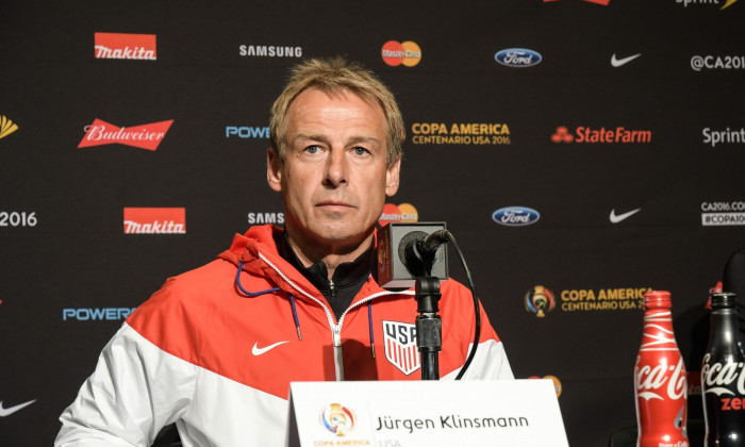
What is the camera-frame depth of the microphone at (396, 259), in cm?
313.5
